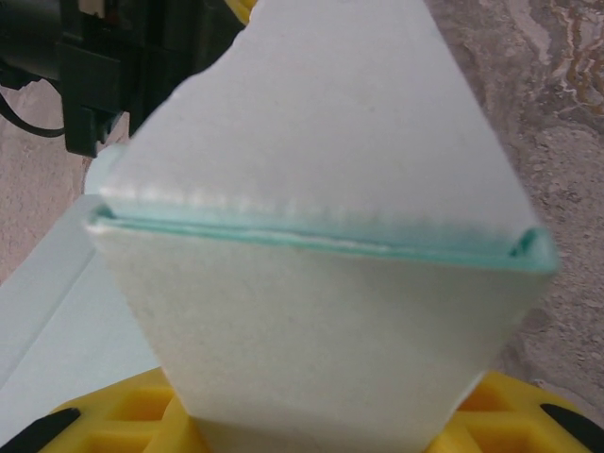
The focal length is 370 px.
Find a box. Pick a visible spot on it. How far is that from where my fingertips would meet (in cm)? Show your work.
Where the fingertips would meet: at (307, 366), depth ~ 9.3 cm
Box: at (321, 311), depth ~ 4.1 cm
Forward = object depth - fingertip depth = 4.1 - 9.3 = -5.2 cm
Right of the fingertips ~ 0.1 cm
Down from the fingertips ~ -2.6 cm
Distance = sqrt(forward**2 + right**2 + down**2) = sqrt((-5.2)**2 + 0.1**2 + (-2.6)**2) = 5.8 cm
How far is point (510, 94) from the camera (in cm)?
20.3
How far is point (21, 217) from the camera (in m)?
0.269
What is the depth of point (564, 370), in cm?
14.1
